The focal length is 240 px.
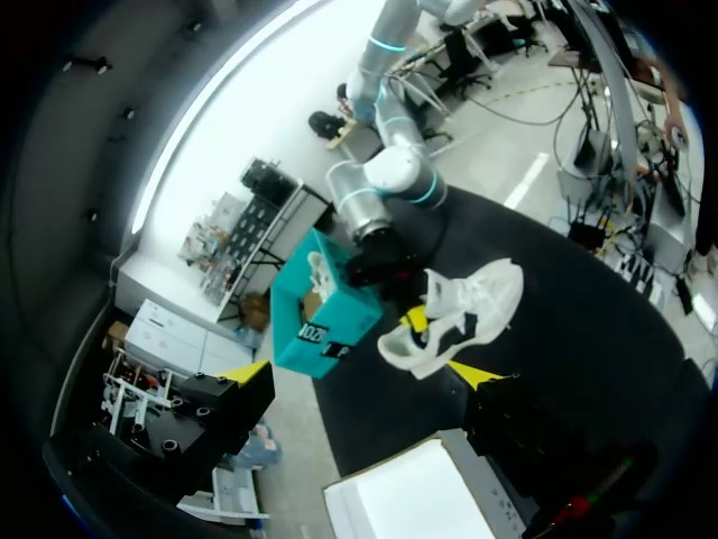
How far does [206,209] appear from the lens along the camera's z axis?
271.4 cm

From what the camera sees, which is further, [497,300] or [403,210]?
[403,210]

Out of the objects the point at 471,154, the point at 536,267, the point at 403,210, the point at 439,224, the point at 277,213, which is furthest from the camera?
the point at 277,213

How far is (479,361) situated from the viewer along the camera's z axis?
1.177 feet

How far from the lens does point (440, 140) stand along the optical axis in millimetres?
2198

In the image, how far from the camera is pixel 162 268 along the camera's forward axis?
109.50 inches

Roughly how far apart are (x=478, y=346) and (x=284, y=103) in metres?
3.288

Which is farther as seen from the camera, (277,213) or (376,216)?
(277,213)

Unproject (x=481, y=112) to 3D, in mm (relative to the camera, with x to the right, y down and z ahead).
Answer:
(1331, -1794, 1889)

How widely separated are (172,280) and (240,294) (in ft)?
3.964

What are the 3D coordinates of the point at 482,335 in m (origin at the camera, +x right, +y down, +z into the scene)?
(0.209, 0.101, 0.358)

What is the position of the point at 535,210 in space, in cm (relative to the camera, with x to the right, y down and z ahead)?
(105.7, -39.7, 110.4)

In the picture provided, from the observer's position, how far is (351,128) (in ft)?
7.447

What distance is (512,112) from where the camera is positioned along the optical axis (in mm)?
1542

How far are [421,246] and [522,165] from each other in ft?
4.643

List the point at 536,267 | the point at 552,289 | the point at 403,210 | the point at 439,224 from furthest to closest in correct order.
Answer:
the point at 403,210 > the point at 439,224 > the point at 536,267 > the point at 552,289

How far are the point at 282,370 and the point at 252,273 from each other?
66.85 inches

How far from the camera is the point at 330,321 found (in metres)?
0.542

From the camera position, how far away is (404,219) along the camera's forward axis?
723 millimetres

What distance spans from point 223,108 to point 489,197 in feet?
10.437

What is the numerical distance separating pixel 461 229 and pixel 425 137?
226.0cm

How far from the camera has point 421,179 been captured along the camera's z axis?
0.412 metres

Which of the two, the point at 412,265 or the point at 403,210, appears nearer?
the point at 412,265
